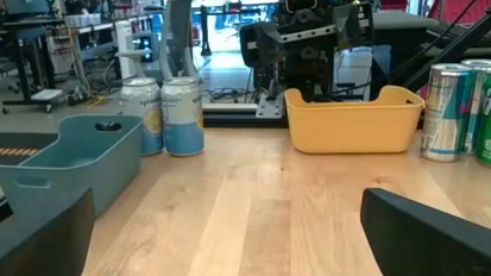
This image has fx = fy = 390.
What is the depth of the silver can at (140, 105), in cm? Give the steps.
Physical span ≈ 12.8 cm
Edges: (138, 77), (144, 153)
Span in pixels = √((144 - 138)² + (153 - 77)²) = 76 px
Distance = focal length × physical span / span in pixels = 390 × 12.8 / 76 = 65.7 cm
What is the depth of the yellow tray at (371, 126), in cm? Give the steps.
Physical span ≈ 18.8 cm
Edges: (289, 119), (417, 119)
Span in pixels = 417 - 289 = 128 px
Distance = focal length × physical span / span in pixels = 390 × 18.8 / 128 = 57.3 cm
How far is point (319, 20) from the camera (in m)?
0.560
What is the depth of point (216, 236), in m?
0.429
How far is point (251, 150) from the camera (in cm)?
66.0
